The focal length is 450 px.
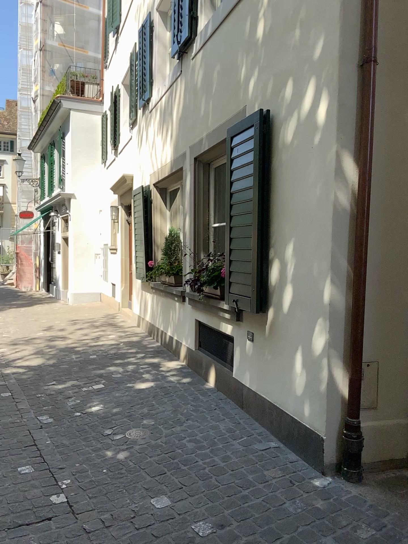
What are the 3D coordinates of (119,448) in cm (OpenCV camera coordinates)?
(-61, 126, 321)

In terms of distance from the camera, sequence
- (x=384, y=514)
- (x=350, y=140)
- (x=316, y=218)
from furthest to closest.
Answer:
(x=316, y=218) → (x=350, y=140) → (x=384, y=514)

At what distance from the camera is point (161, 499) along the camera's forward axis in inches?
101

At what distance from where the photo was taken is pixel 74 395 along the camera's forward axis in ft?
14.3

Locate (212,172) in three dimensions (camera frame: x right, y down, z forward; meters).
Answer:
(0.08, -1.02, 4.70)

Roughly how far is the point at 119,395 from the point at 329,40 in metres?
3.39

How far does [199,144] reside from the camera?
4.84 metres

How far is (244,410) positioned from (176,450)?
870 mm

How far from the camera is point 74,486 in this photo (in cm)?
273

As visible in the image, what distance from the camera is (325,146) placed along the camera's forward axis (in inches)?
109

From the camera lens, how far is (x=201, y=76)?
4.84 metres

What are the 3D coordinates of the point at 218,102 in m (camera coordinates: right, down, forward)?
(0.13, -1.62, 4.37)

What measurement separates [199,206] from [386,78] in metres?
2.56

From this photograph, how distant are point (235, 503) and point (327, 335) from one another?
1.10 m

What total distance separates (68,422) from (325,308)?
2280 millimetres

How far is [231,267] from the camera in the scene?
3.83 m

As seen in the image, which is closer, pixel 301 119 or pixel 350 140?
pixel 350 140

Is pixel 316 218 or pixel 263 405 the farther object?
pixel 263 405

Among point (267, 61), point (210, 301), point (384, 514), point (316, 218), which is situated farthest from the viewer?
point (210, 301)

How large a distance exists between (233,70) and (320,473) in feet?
10.9

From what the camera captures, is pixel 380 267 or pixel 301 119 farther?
pixel 301 119

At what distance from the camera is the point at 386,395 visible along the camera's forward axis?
286 cm

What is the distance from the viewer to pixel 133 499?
2.57m
